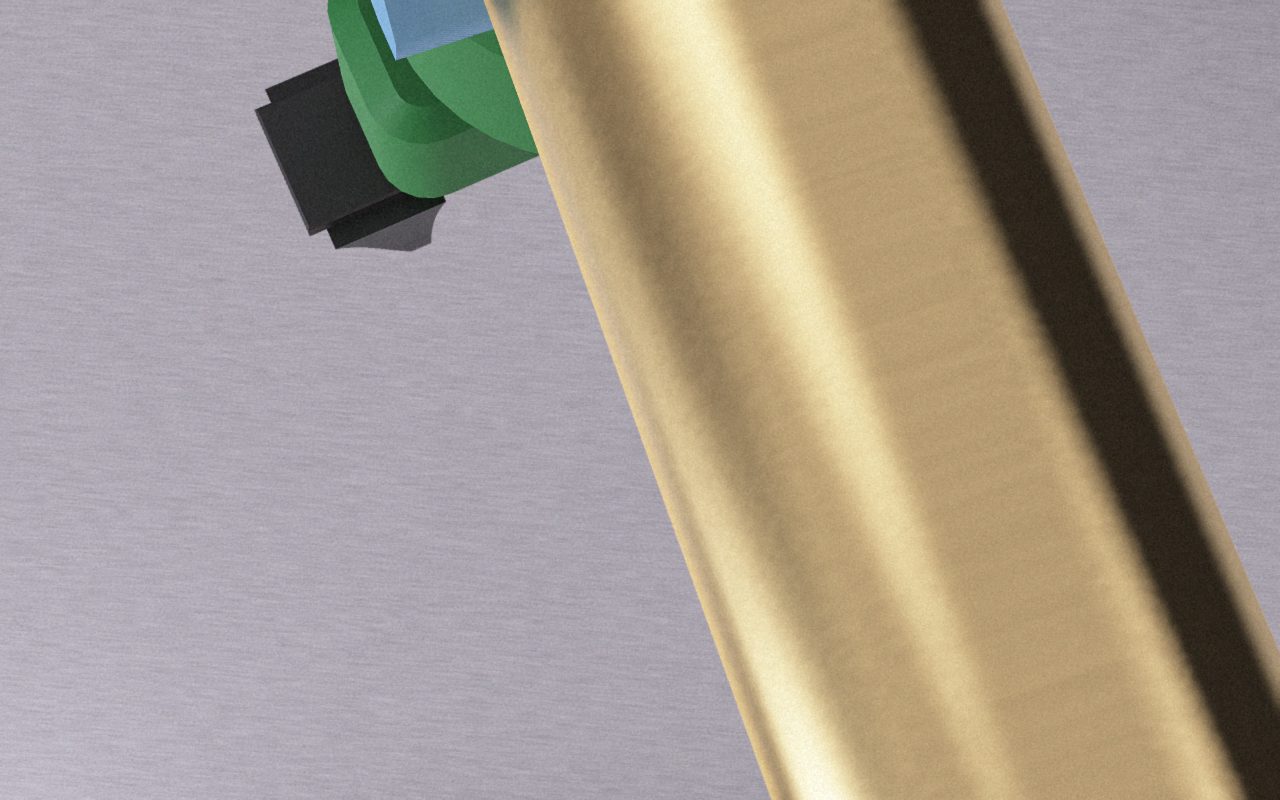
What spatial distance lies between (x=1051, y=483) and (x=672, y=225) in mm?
49

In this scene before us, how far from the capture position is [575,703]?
6.187 feet

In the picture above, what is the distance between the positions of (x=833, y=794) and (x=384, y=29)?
0.122 meters

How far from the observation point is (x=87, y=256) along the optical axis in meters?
1.945

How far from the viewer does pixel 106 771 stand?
1877 mm

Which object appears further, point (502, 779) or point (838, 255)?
point (502, 779)

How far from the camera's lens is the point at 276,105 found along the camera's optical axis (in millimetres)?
582

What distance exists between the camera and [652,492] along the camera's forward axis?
1.913 metres

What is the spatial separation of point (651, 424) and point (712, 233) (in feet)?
0.077

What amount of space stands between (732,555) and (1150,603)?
0.141ft

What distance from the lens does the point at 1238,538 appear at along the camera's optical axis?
6.257 ft

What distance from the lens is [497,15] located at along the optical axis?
37.3 centimetres

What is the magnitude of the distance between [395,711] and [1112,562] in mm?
1581

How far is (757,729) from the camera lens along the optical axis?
340 millimetres

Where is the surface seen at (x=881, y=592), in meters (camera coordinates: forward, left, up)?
(0.324, -0.023, -0.019)

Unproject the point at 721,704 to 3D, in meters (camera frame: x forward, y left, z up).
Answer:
(1.886, -0.046, -0.173)

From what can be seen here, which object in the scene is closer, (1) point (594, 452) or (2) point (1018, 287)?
(2) point (1018, 287)

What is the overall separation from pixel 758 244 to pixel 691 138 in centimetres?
1.4

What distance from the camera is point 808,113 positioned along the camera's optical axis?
1.115ft

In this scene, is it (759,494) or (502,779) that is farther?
(502,779)

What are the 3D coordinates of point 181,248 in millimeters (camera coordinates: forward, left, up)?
(1947, 268, 89)
